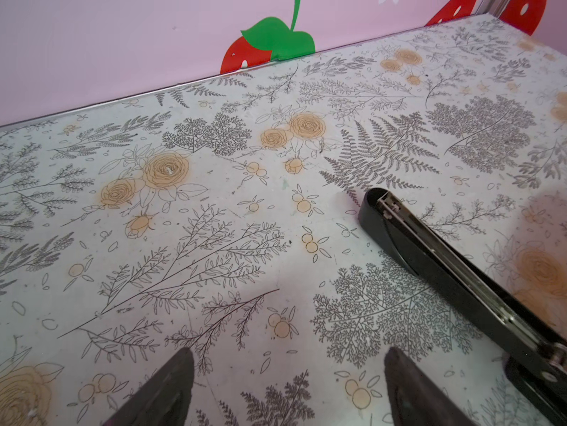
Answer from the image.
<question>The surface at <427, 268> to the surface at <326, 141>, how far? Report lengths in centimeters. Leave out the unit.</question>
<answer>14.9</answer>
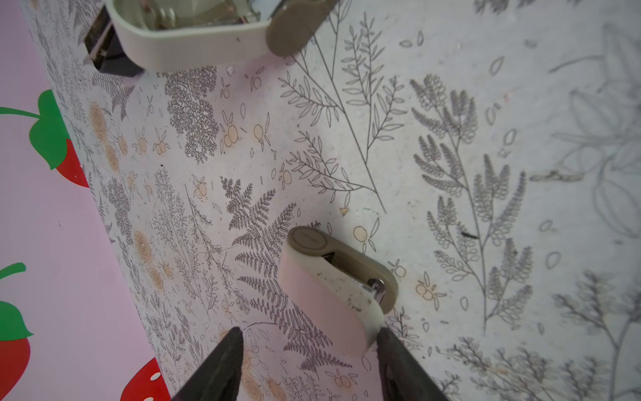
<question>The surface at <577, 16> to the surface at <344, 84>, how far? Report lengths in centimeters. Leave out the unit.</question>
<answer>7.8</answer>
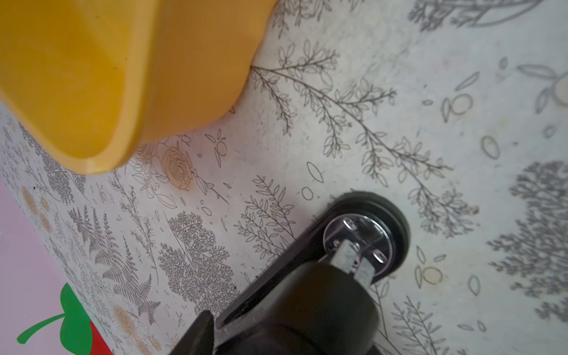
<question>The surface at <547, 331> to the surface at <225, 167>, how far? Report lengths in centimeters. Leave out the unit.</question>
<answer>15.0</answer>
